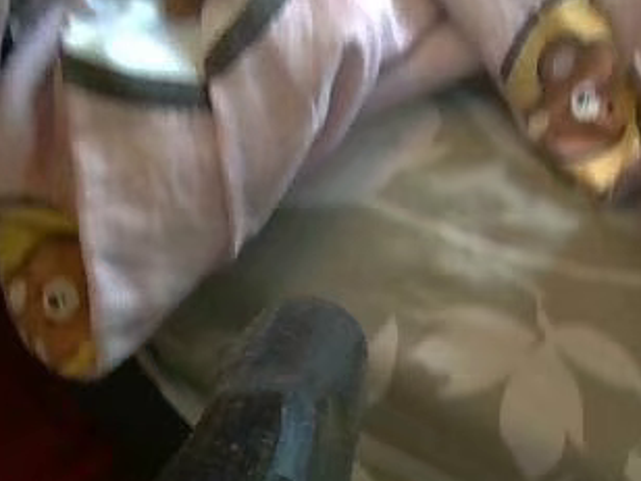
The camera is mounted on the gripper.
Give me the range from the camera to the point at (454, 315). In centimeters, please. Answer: 30.3 centimeters
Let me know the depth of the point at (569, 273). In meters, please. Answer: 0.293 meters
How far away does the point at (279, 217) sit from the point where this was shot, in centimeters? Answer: 32.2 centimeters
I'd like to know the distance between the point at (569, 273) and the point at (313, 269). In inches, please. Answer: 3.7 inches
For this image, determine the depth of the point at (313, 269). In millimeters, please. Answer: 321 millimeters
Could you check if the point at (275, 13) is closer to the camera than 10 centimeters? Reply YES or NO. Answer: NO
